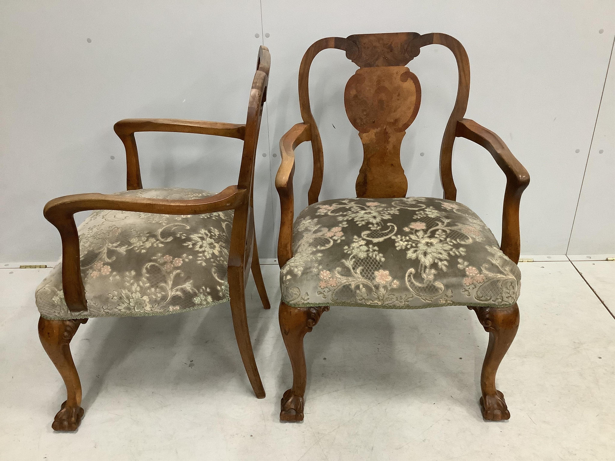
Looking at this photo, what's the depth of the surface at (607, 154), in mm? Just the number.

2124

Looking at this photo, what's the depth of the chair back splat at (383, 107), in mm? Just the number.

1805

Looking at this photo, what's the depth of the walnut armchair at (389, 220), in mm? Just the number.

1609

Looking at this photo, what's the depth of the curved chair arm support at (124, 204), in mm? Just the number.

1426

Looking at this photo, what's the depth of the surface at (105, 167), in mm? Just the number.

2176

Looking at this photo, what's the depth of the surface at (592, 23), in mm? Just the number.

1932

